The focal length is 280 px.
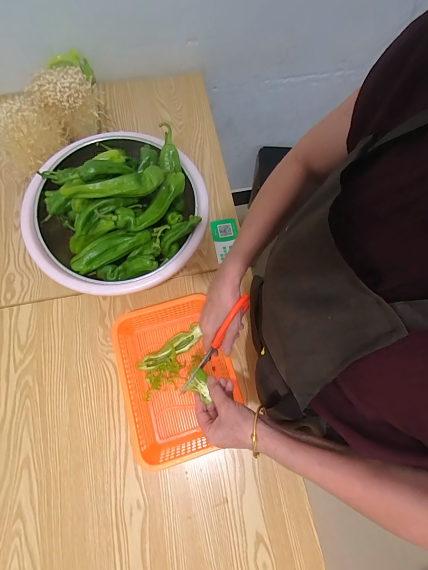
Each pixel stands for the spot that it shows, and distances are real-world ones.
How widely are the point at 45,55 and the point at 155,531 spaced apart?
1.016 meters

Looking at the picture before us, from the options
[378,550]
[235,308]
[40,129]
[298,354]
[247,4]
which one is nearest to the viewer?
[298,354]

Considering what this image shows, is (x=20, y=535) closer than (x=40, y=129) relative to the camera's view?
Yes

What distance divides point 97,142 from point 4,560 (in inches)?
29.81

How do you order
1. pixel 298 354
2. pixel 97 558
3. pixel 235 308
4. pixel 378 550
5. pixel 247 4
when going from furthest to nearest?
1. pixel 378 550
2. pixel 247 4
3. pixel 97 558
4. pixel 235 308
5. pixel 298 354

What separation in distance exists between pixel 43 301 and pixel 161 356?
28.4 cm

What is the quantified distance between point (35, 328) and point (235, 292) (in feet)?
1.475

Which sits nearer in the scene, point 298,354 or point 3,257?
point 298,354

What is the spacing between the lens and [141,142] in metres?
0.562

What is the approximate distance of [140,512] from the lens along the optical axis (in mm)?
498

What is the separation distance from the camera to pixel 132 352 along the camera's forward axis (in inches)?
22.48

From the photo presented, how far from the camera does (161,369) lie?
1.820 ft

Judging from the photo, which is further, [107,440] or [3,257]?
[3,257]

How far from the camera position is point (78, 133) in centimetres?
64.1

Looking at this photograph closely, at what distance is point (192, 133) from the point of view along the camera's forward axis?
71.7 centimetres

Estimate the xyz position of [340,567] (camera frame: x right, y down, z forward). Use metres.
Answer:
(0.658, 1.465, 1.437)

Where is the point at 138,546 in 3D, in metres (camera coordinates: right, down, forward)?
(-0.132, 0.458, 0.485)

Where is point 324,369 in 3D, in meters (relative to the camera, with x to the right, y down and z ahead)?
(0.104, 0.079, 0.260)

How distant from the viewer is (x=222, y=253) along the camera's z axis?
633 mm

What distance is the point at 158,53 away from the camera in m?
0.700

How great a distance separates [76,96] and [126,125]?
0.577 ft

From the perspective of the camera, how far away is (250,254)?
15.98 inches

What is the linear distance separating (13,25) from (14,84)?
0.815 feet
